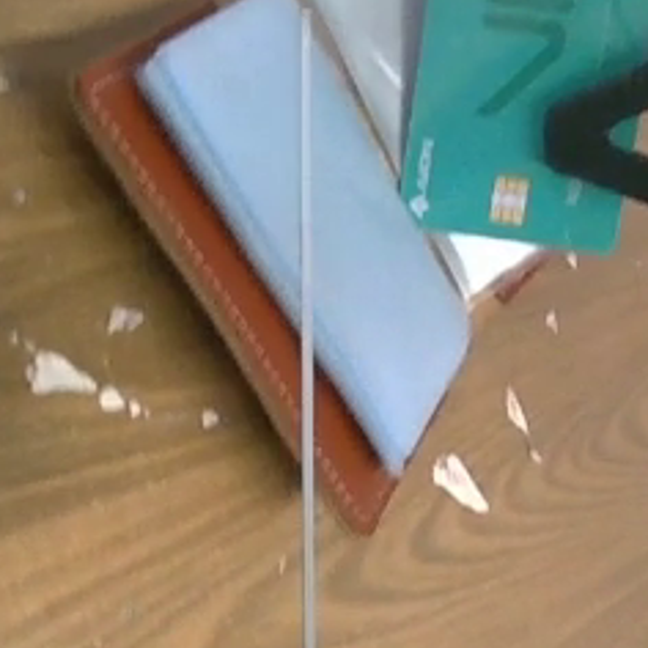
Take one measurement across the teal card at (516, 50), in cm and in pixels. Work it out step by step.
Physical size: about 4.9 cm
Edge pixels: (423, 37), (633, 68)
Size in pixels = sqrt((633 - 423)^2 + (68 - 37)^2) = 212 px
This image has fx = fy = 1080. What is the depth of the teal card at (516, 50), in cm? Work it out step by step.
Depth = focal length * physical size / size in pixels = 1080 * 4.9 / 212 = 25.0 cm
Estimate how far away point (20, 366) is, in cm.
18.8
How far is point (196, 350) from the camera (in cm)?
21.7
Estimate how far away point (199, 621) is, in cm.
20.6
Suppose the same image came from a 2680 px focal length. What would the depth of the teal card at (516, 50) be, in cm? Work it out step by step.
Depth = focal length * physical size / size in pixels = 2680 * 4.9 / 212 = 61.9 cm
